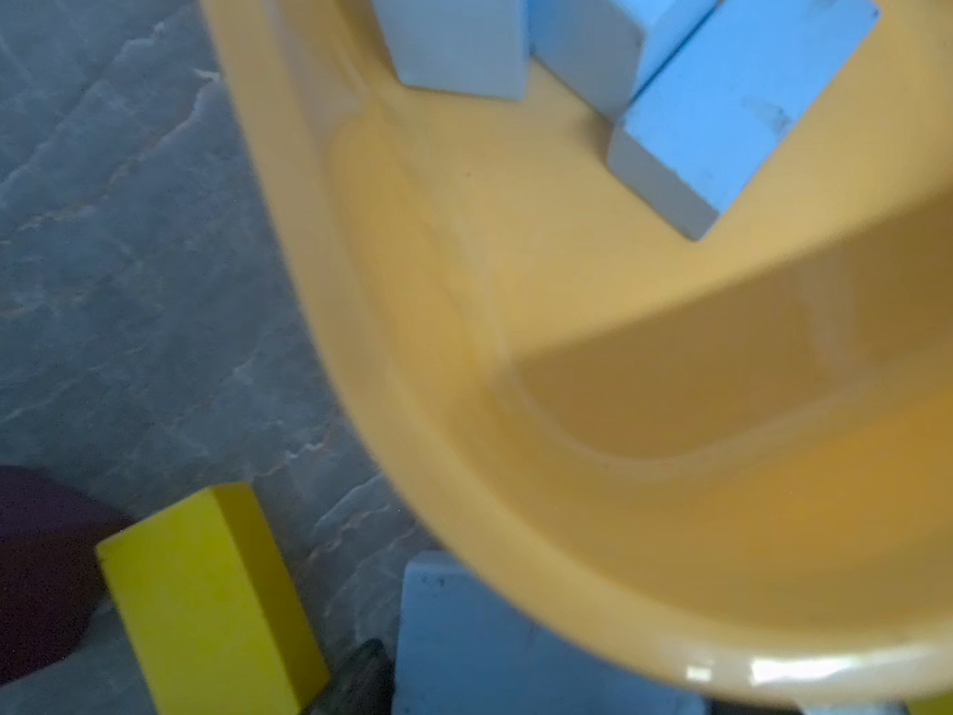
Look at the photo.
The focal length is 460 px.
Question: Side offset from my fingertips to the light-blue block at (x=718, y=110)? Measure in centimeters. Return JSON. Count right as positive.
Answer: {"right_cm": 3.6}

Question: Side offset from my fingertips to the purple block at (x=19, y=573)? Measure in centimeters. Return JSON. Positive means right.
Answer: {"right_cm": -9.0}

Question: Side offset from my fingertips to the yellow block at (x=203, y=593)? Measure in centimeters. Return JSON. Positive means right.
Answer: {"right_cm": -6.5}

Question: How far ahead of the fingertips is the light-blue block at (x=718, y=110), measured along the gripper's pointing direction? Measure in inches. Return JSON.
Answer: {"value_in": 2.0}

